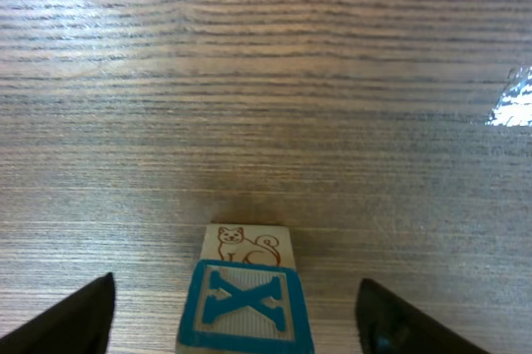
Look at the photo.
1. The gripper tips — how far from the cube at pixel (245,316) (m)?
0.019m.
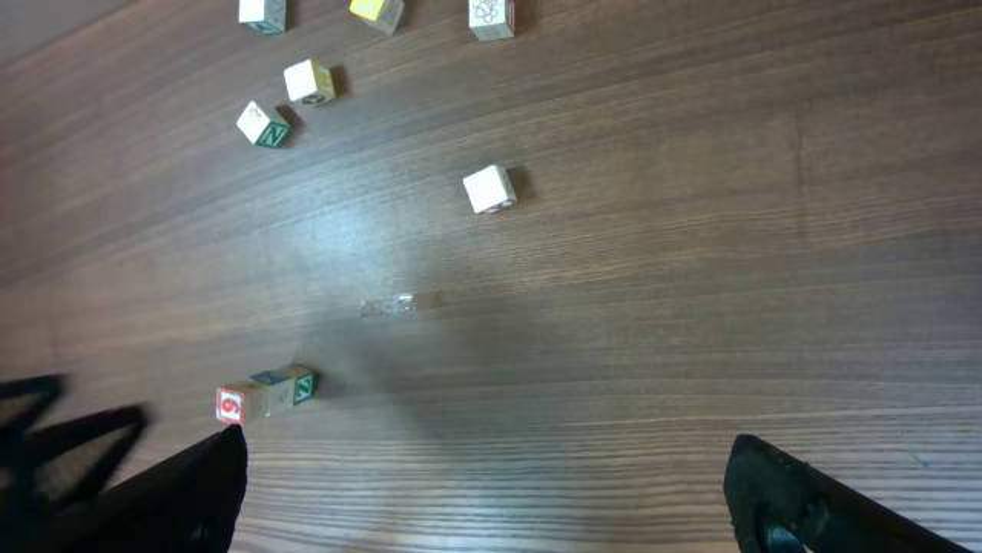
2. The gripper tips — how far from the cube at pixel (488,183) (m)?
0.327m.
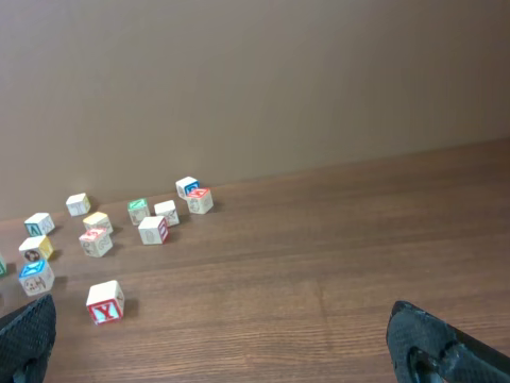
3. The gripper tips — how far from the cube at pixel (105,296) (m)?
0.308m.
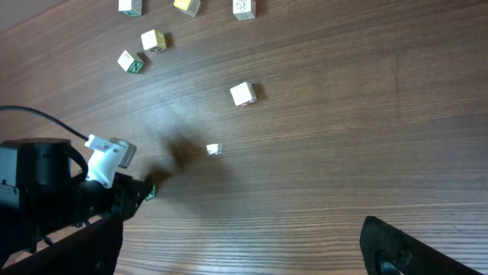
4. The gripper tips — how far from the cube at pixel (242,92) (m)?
0.327m.
